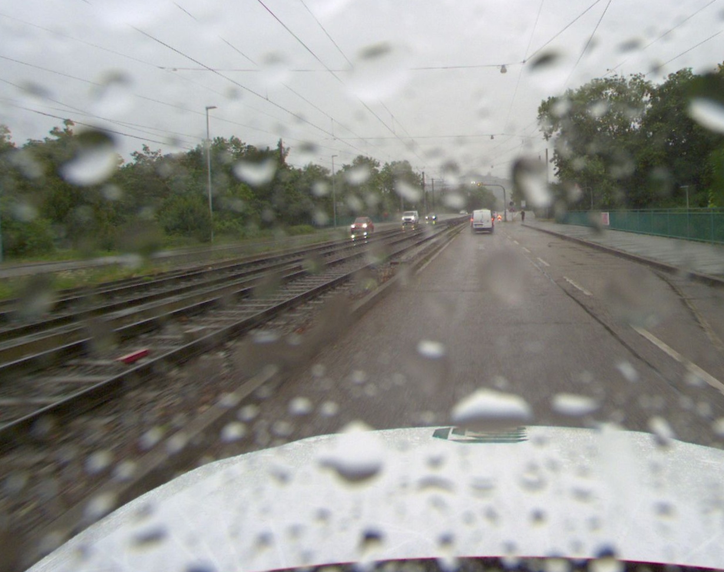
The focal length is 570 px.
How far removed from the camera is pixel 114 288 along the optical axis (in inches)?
585

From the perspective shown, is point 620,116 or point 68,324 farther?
point 620,116

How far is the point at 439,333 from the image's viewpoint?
23.7ft

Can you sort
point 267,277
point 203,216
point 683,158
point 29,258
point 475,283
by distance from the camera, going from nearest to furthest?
point 475,283 → point 267,277 → point 29,258 → point 203,216 → point 683,158

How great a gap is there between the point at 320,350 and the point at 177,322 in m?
3.70

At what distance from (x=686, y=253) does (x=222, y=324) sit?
13508mm

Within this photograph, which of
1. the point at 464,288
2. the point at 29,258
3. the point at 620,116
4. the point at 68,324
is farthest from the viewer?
the point at 620,116

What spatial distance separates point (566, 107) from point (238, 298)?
185 feet

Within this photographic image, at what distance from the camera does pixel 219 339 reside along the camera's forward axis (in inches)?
300

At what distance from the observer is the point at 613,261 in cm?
1611

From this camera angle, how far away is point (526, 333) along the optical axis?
7.02m

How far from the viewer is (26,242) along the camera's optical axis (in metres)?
27.8

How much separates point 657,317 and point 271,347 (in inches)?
206

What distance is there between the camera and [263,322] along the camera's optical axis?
8.89 meters

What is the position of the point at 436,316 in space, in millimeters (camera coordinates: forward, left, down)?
(8561, -1158, 440)

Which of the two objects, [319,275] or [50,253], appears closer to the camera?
[319,275]

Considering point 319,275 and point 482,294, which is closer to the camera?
point 482,294

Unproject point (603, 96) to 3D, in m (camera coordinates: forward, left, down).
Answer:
(63.15, -29.31, -22.37)

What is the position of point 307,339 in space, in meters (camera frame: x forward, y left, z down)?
(6.83, 0.55, 0.57)

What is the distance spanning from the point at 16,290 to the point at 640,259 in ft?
51.1

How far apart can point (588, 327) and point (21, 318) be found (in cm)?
957

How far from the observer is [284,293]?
12537mm

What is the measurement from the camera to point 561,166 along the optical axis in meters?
53.1
